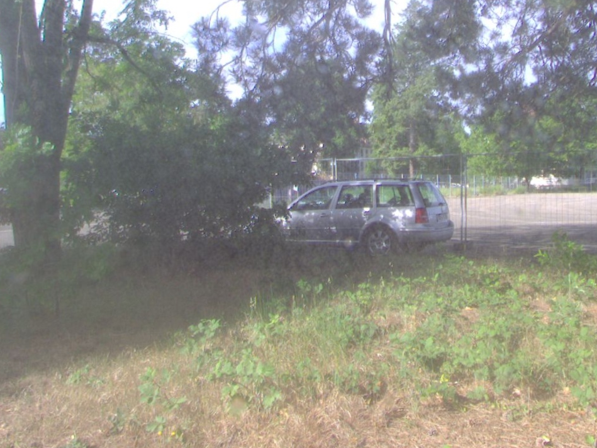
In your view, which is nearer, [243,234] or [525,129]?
[243,234]

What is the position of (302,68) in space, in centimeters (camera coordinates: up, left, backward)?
(210, -5, -857)

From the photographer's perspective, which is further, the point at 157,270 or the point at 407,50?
the point at 407,50

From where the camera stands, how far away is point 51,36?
7.57 m

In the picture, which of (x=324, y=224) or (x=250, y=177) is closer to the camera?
(x=250, y=177)

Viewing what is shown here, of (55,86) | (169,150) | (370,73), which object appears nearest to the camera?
(169,150)

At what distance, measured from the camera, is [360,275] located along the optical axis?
9108 mm

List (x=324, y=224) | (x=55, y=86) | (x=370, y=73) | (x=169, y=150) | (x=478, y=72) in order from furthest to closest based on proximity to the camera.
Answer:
(x=478, y=72) → (x=324, y=224) → (x=370, y=73) → (x=55, y=86) → (x=169, y=150)

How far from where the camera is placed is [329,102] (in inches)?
407

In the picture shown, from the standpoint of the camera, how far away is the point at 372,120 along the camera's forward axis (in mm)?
10606

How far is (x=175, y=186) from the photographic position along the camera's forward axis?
8770 mm

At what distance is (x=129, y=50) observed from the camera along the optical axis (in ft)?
37.0

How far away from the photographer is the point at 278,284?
8.16 m

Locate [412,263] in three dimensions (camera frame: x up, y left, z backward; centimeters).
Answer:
(-60, -179, -965)

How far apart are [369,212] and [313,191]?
137 cm

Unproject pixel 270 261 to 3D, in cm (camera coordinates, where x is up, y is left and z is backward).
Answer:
(-53, 41, -926)

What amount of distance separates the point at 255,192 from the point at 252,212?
5.68 ft

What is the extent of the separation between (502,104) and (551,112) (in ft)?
5.03

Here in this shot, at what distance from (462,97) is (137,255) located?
27.1 feet

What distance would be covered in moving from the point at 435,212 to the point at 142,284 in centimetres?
534

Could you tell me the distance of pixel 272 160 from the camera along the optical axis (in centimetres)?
885

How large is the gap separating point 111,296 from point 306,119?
11.1 feet

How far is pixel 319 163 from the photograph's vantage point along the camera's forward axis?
30.8ft
